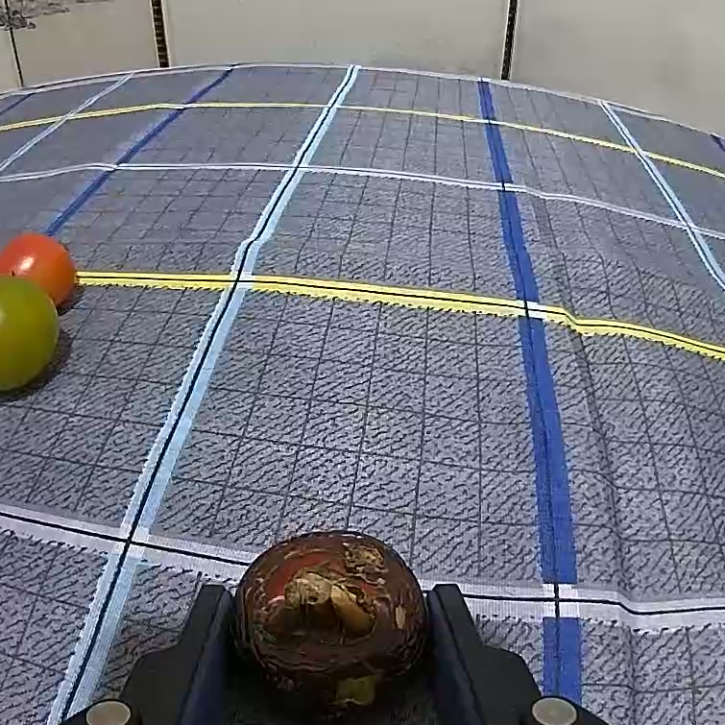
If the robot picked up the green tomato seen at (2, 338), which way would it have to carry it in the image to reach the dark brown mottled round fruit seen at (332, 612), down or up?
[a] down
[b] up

[a]

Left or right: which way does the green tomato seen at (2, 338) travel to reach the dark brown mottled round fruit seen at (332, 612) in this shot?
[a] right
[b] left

[a]

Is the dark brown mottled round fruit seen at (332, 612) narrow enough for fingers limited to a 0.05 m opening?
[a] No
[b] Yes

[b]

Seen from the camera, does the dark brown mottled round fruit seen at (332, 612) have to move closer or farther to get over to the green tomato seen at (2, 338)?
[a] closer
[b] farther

[b]

